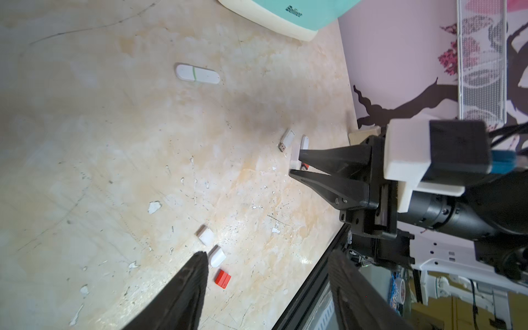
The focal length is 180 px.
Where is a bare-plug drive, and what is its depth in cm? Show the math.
Position in the image: (286, 140)
Endpoints: (280, 151), (291, 129)
Apparent span = sqrt((291 - 280)^2 + (151 - 129)^2) = 25 px
Physical span: about 5.2 cm
Distance from the camera = focal length * physical span / apparent span = 180 * 5.2 / 25 = 37.4 cm
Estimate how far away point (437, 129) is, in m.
0.109
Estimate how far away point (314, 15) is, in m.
0.357
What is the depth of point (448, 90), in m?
0.536
